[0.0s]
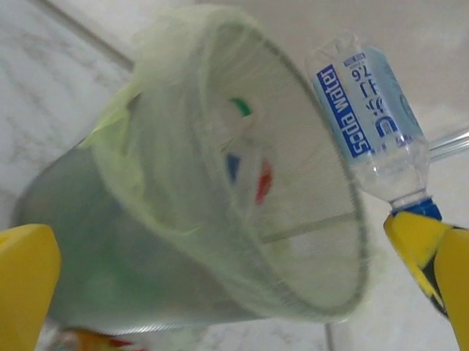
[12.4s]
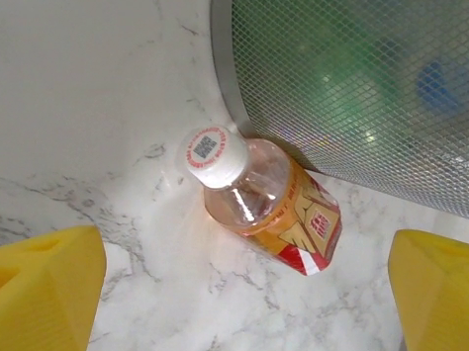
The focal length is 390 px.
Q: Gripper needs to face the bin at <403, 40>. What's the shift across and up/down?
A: Right by 6.2 cm and up by 2.7 cm
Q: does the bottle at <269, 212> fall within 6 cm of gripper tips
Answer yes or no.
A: No
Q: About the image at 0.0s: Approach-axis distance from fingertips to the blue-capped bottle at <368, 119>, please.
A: 18.8 cm
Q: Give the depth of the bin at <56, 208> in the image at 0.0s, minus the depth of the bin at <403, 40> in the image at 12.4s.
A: 18.8 cm
